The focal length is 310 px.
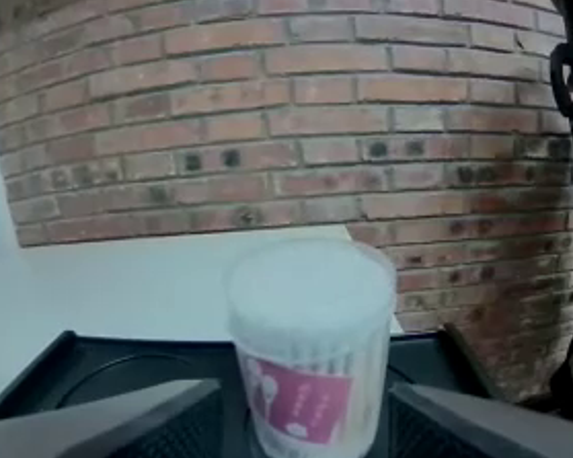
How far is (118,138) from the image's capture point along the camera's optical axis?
0.59m

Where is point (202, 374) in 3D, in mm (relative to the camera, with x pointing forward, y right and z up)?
(158, -47, -79)

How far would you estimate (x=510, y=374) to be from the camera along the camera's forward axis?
750mm

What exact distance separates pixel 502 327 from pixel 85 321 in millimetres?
914

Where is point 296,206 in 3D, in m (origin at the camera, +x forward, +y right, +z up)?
(0.623, 0.020, 0.046)

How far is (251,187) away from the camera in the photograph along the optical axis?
613 millimetres

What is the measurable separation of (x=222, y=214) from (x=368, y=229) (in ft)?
0.99

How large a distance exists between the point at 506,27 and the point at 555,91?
0.753ft

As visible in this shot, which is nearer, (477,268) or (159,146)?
(159,146)

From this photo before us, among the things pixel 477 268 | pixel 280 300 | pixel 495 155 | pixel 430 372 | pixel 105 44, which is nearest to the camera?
pixel 280 300

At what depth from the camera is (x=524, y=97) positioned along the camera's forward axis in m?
0.54

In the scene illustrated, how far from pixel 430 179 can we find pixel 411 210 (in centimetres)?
7.5

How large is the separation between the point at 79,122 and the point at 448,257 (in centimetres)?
86.1

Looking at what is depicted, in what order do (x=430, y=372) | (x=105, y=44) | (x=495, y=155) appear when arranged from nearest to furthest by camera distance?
(x=430, y=372) < (x=105, y=44) < (x=495, y=155)

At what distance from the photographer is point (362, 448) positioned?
10.5 cm

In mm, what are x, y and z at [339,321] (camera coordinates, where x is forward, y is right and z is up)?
(89, 16, -28)

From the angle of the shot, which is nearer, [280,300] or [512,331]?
[280,300]

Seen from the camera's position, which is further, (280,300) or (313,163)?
(313,163)

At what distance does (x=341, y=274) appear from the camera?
10.6 cm

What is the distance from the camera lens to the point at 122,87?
1.839ft

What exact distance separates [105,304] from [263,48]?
1.670 feet

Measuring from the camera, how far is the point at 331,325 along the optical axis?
0.09m

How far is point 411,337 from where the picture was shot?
16.9 cm
